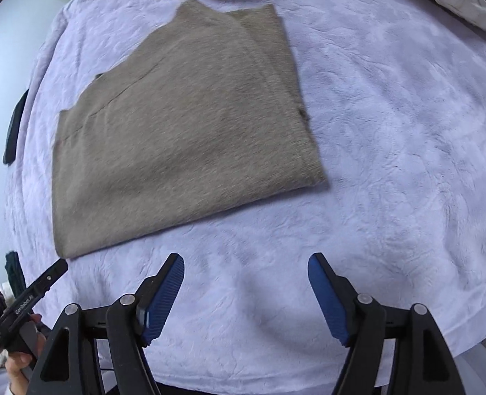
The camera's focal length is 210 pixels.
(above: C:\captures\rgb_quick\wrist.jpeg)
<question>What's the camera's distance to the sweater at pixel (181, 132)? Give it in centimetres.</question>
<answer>16.5 centimetres.</answer>
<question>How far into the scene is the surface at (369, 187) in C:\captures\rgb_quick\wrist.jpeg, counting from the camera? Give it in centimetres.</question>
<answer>13.0 centimetres.</answer>
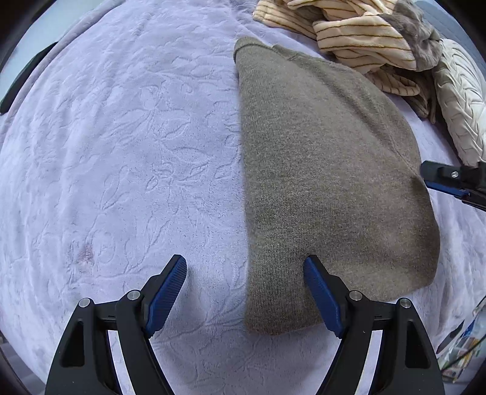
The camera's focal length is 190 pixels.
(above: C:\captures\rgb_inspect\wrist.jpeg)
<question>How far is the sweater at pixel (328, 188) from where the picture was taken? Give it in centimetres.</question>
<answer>11.8 centimetres.</answer>
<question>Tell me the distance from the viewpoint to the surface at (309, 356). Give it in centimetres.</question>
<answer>10.2 centimetres.</answer>
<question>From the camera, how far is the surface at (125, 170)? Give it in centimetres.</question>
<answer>13.5 centimetres.</answer>
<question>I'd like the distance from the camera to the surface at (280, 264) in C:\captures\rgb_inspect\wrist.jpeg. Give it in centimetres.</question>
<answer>10.7 centimetres.</answer>
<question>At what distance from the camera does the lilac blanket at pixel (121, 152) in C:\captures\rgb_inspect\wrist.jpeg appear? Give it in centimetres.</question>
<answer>13.8 centimetres.</answer>
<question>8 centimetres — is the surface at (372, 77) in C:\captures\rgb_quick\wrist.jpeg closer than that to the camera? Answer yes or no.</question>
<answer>No.</answer>
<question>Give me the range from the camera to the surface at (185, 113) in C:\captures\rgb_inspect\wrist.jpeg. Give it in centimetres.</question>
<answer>15.4 centimetres.</answer>
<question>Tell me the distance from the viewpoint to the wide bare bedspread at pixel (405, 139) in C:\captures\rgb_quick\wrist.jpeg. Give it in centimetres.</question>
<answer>12.2 centimetres.</answer>
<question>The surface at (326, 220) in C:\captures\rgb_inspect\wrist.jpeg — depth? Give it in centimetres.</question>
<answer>11.3 centimetres.</answer>
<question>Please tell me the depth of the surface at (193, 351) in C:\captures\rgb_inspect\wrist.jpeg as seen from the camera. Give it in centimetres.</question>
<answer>9.7 centimetres.</answer>
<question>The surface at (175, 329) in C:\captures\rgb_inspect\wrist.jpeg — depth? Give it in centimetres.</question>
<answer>10.2 centimetres.</answer>
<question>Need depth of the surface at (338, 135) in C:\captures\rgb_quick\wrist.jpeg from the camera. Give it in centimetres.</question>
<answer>14.2 centimetres.</answer>
